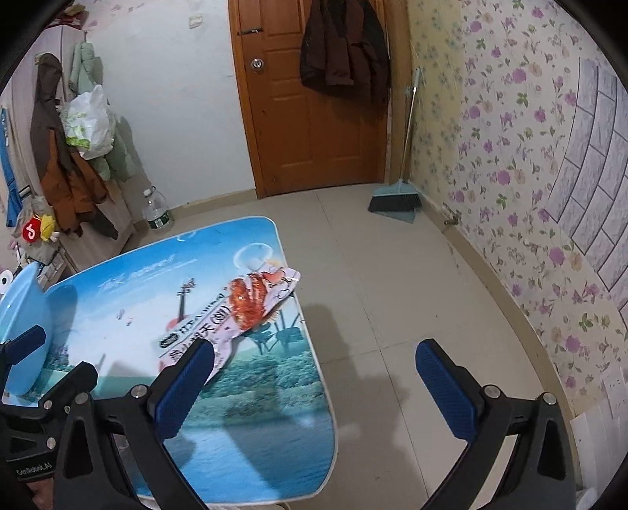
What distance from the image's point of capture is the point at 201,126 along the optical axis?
1.15m

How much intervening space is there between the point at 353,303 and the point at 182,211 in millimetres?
1354

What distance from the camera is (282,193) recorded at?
1.59m

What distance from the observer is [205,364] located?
0.09 meters

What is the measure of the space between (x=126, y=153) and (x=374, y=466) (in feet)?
5.95

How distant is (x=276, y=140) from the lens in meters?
1.32

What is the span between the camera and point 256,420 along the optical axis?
0.15m

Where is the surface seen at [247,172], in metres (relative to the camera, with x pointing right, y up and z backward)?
(-0.441, 0.635, -1.449)

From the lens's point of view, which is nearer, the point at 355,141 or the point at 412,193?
the point at 412,193

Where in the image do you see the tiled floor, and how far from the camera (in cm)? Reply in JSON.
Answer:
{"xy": [393, 298], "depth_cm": 90.8}

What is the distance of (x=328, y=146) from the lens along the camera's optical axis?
1.42m

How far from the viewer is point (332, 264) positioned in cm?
107.3

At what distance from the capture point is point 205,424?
14.4 centimetres

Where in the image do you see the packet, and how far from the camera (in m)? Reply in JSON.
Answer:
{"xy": [236, 318], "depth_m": 0.211}

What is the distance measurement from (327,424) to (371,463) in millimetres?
572

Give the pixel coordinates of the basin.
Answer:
(21, 307)

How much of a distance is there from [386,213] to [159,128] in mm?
1517

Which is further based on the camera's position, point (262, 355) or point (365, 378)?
point (365, 378)

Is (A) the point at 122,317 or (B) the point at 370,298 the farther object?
(B) the point at 370,298

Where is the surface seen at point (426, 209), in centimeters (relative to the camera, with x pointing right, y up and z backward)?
(66.8, 35.6, -130.2)
